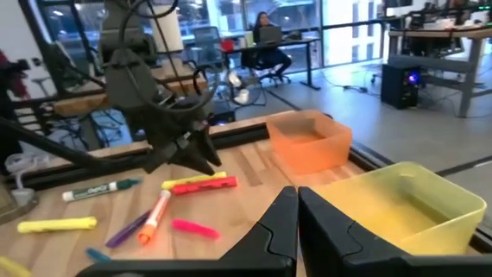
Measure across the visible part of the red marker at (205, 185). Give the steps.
Real size ≈ 11.9 cm
Edge pixels: (172, 190), (237, 181)
Size in the image = √((237 - 172)² + (190 - 181)²) = 66 px
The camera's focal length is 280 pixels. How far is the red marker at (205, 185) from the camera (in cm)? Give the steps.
Depth = focal length × real size / size in the image = 280 × 11.9 / 66 = 50.5 cm
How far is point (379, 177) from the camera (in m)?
0.401
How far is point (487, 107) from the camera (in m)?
3.002
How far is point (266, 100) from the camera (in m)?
4.072
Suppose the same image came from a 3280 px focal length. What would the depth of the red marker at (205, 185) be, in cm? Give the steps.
Depth = focal length × real size / size in the image = 3280 × 11.9 / 66 = 591.4 cm
